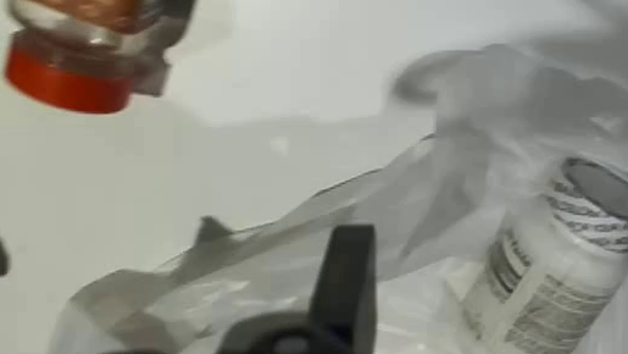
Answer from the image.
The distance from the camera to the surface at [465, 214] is 0.355 m.
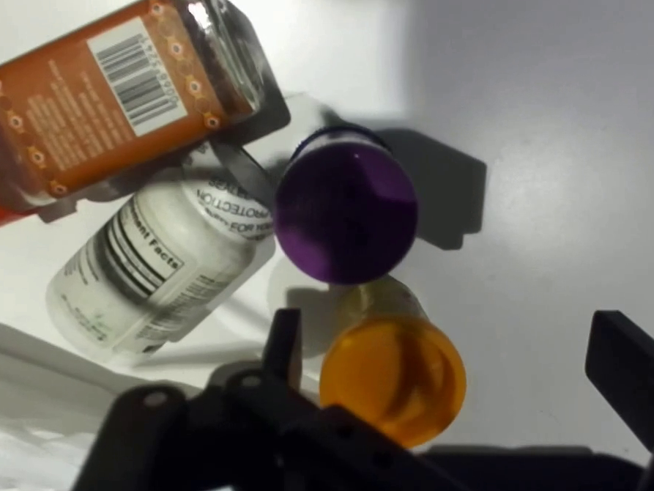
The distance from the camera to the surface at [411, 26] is 0.196 m.
